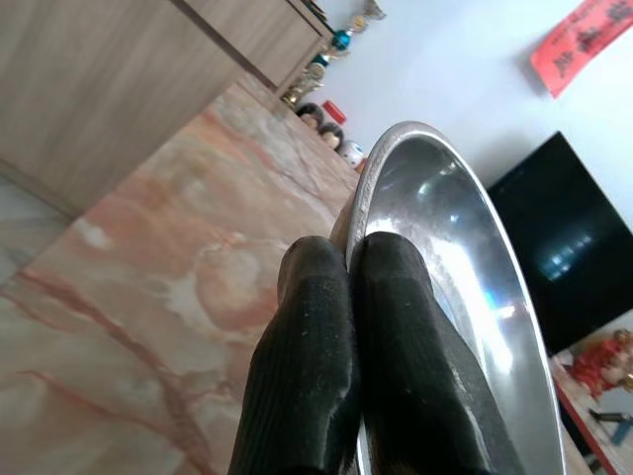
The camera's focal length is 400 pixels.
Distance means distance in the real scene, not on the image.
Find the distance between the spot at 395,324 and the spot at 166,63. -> 38.9 inches.
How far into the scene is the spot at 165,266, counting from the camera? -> 10.1 inches.
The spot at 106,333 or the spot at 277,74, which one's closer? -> The spot at 106,333.
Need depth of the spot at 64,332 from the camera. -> 7.1 inches.
